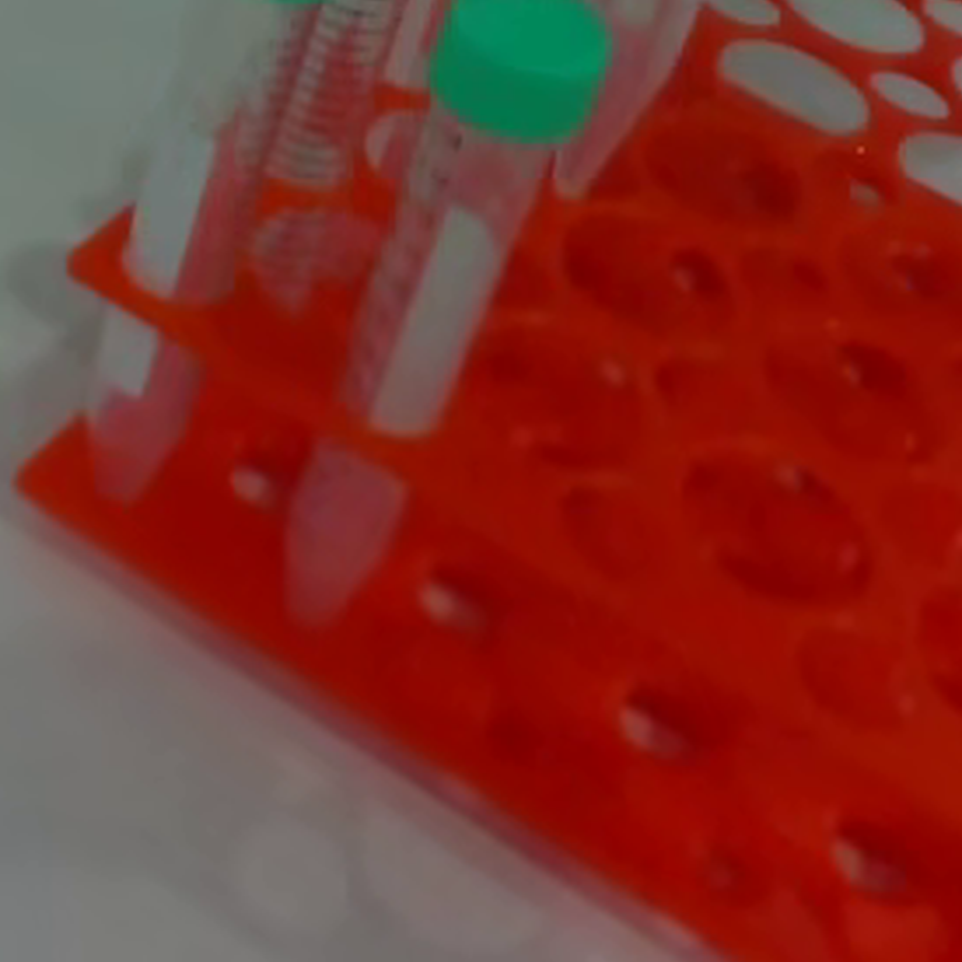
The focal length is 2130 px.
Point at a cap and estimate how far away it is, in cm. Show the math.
Position in the image: (522, 57)
Endpoints: (441, 31), (601, 84)
Apparent size = √((601 − 441)² + (84 − 31)²) = 169 px
Real size ≈ 2.0 cm
Depth = focal length × real size ÷ apparent size = 2130 × 2.0 ÷ 169 = 25.2 cm
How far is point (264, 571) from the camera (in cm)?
31.9
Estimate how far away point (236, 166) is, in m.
0.283
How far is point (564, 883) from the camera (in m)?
0.303
